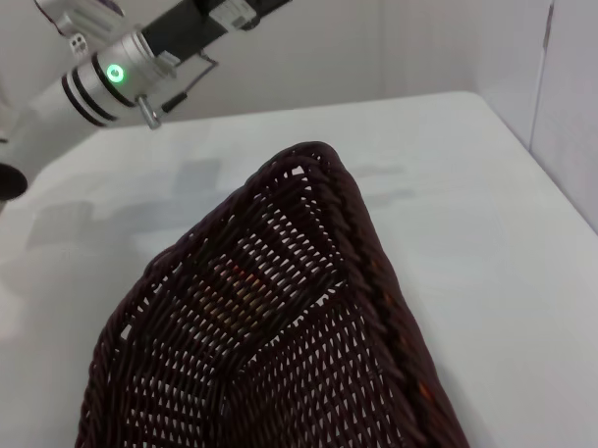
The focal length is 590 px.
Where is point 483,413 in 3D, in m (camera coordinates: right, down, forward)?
(0.125, 0.128, 0.406)

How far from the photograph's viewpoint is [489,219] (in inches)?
22.64

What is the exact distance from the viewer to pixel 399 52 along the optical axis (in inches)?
43.82

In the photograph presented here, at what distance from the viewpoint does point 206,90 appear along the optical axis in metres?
1.07

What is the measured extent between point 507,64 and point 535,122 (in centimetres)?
9.8

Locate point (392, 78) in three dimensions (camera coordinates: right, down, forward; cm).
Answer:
(18.6, -29.0, 118.5)

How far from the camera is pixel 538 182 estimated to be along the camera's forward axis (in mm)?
619

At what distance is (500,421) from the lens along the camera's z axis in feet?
1.31

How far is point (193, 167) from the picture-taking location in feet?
2.39

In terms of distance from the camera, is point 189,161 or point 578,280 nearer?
point 578,280

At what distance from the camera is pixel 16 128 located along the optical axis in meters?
0.48

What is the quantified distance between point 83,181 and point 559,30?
548 millimetres

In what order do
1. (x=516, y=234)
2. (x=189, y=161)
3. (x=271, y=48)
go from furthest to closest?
(x=271, y=48) → (x=189, y=161) → (x=516, y=234)

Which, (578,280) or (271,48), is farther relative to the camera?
(271,48)

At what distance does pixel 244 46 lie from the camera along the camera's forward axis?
104.3 centimetres

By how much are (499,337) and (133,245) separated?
35.9 centimetres

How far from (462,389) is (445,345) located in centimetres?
4.1

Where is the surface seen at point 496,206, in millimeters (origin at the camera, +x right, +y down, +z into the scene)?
(195, -18, 591)

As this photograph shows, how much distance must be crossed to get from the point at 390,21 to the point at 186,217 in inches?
25.45

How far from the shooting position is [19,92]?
94.7 centimetres

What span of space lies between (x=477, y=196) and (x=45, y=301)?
42.9 centimetres

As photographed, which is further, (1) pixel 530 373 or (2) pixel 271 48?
(2) pixel 271 48

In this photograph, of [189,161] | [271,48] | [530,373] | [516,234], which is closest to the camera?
[530,373]
